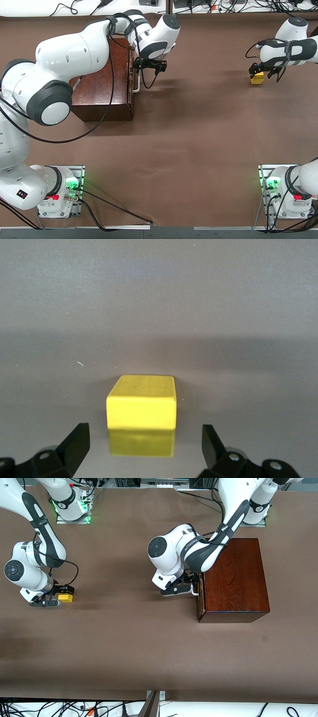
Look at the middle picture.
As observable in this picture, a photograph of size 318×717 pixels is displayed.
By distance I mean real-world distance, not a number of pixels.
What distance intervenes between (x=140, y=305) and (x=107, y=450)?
0.151 meters

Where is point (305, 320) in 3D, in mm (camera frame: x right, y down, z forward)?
(124, -33, 163)

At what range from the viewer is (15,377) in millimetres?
183

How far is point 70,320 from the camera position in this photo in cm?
16.9

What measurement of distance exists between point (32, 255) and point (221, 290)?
0.159 meters

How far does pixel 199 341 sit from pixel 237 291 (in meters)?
0.051

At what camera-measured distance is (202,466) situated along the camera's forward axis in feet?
0.657

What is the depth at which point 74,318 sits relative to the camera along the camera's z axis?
168mm

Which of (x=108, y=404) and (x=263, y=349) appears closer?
(x=108, y=404)

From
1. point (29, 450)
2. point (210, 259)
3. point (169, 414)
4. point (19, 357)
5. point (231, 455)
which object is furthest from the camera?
point (29, 450)

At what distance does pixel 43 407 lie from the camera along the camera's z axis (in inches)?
7.47

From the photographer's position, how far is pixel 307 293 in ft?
0.517

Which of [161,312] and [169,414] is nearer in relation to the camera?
[169,414]

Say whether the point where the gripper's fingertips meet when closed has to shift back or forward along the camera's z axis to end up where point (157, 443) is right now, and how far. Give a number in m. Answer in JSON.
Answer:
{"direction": "back", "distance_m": 0.030}

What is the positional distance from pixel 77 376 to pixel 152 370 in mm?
71

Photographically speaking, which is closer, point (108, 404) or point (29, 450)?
point (108, 404)

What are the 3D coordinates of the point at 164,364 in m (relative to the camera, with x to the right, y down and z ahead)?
(0.004, 0.004, 0.175)

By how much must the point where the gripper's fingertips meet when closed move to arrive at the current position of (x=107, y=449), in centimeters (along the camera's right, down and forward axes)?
(-4.4, 3.4, 3.5)

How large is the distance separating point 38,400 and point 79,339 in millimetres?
76

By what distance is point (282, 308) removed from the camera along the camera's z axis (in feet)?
0.528

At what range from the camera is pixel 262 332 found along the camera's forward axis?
0.545 feet

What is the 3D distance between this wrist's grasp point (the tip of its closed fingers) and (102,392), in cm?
5.6

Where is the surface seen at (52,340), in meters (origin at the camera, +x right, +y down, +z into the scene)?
(-0.097, -0.017, 0.173)

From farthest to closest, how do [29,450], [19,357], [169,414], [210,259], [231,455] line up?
[29,450] > [19,357] > [210,259] > [169,414] > [231,455]

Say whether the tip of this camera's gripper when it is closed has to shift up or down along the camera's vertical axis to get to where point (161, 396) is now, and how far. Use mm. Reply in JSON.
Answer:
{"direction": "up", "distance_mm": 35}

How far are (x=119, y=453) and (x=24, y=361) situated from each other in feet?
0.410

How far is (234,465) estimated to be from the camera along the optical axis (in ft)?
0.322
